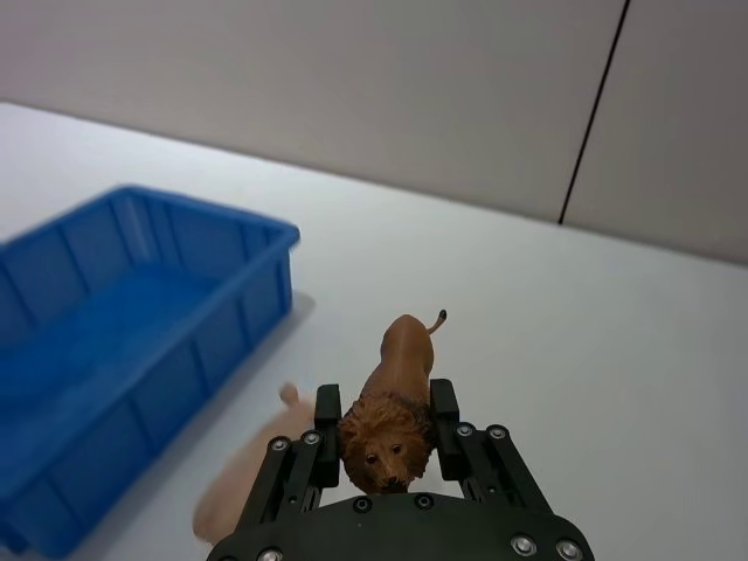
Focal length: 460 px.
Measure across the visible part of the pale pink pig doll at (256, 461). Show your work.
True size ~ 8.3 cm
Opposite edges: (200, 537), (303, 399)
Size in the image = sqrt((303 - 200)**2 + (537 - 399)**2) = 172 px
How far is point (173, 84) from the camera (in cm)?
62.1
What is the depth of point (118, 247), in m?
0.40
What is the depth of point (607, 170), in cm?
46.9
